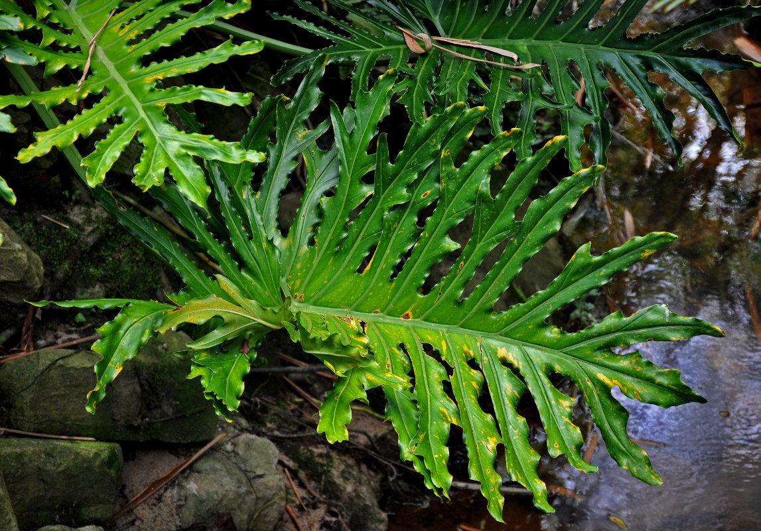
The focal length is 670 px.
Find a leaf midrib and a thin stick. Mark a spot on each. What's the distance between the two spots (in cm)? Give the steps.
Leaf midrib: at (461, 331), depth ≈ 81.5 cm
Thin stick: at (166, 479), depth ≈ 97.3 cm
Offset across the image ≈ 47.3 cm
Depth offset = 97.3 - 81.5 = 15.8 cm
Total distance = sqrt(offset across the image^2 + depth offset^2) = sqrt(47.3^2 + 15.8^2) = 49.9 cm
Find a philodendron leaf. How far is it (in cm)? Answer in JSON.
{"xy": [460, 321], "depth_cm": 81.5}
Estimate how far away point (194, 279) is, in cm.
78.6
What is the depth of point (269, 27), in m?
1.26
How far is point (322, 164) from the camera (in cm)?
84.8
